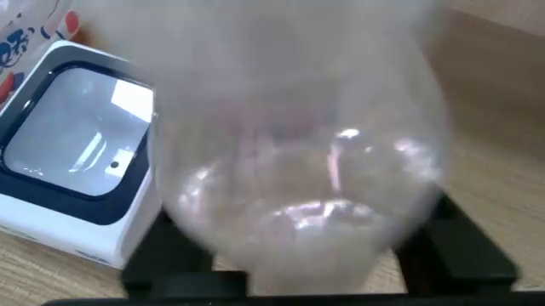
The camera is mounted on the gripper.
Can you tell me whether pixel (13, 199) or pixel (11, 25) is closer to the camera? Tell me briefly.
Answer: Out of pixel (13, 199) and pixel (11, 25), closest to the camera is pixel (13, 199).
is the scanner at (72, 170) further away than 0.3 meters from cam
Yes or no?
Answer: no
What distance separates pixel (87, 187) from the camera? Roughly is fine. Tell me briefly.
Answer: Measured from the camera, pixel (87, 187) is 0.14 meters away.
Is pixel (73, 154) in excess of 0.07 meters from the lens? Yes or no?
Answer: yes
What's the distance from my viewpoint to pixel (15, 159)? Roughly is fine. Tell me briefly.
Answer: In this image, the depth of pixel (15, 159) is roughly 0.14 meters.
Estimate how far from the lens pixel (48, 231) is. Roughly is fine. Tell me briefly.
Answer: In camera coordinates, pixel (48, 231) has a depth of 0.13 meters.
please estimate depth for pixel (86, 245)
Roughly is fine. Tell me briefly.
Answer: Pixel (86, 245) sits 0.13 meters from the camera.
